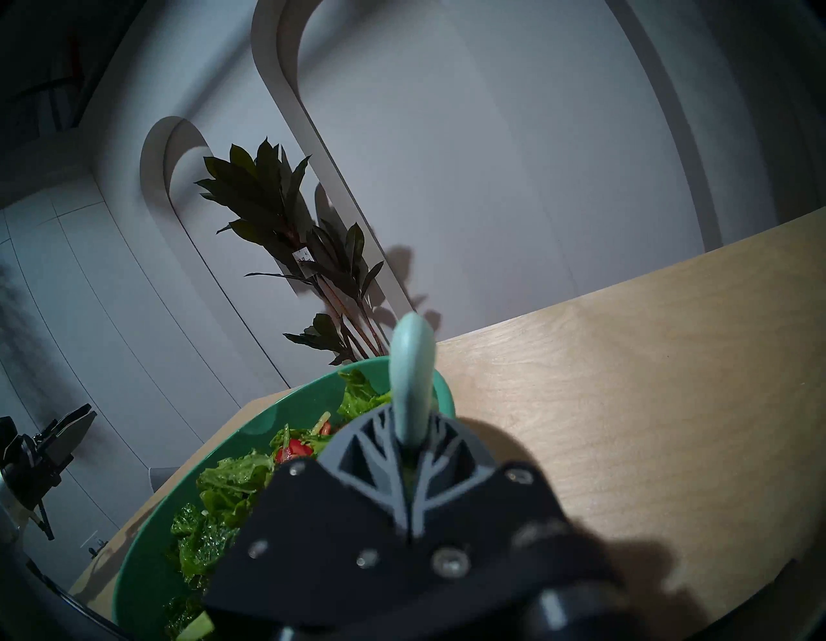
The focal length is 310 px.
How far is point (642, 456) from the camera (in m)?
0.147
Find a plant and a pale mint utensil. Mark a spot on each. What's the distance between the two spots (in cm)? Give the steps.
Plant: pixel (259, 190), depth ≈ 120.4 cm
Pale mint utensil: pixel (417, 408), depth ≈ 8.9 cm
Difference across the image ≈ 81.8 cm
Depth difference = 120.4 − 8.9 = 111.5 cm
Straight-line distance = √(difference across the image² + depth difference²) = √(81.8² + 111.5²) = 138.3 cm
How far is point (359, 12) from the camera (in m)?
1.139
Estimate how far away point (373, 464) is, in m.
0.086
